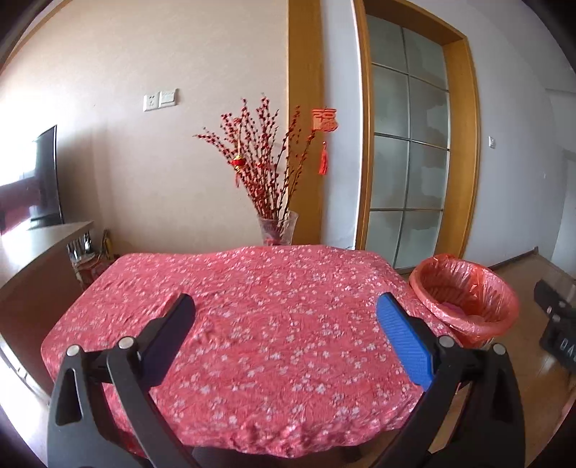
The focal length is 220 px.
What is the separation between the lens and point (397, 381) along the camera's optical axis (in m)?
0.20

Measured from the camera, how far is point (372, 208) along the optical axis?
1.44 m

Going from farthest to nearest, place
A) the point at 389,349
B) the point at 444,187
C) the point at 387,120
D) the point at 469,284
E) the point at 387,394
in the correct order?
1. the point at 444,187
2. the point at 387,120
3. the point at 469,284
4. the point at 389,349
5. the point at 387,394

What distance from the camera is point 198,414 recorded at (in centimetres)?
16.5

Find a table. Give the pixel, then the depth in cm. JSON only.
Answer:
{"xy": [252, 324], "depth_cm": 31.4}

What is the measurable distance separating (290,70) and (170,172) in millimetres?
725

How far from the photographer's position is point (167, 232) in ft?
3.29

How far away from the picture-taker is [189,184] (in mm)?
941

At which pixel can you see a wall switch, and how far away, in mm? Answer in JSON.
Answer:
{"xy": [163, 100], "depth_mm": 769}

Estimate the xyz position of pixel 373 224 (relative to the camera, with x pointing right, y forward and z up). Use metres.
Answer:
(0.611, 1.484, 0.075)

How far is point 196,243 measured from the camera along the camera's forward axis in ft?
3.43

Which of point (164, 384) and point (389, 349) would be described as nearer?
point (164, 384)

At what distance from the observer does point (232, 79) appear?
791mm

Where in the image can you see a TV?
[40, 180]

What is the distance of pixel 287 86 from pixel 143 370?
1.04 metres

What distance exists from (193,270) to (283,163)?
675mm

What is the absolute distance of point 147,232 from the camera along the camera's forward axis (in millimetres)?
985

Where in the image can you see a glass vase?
[278,228]

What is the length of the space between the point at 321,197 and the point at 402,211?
0.84m

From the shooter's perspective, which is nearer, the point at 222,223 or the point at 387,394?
the point at 387,394

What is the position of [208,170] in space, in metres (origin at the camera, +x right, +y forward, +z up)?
(-0.355, 0.932, 0.295)
